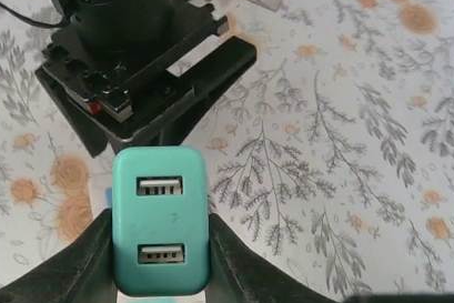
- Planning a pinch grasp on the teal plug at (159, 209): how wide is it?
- approx. 0.025 metres
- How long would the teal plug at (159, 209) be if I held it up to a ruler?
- approx. 0.040 metres
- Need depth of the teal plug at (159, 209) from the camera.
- approx. 0.116 metres
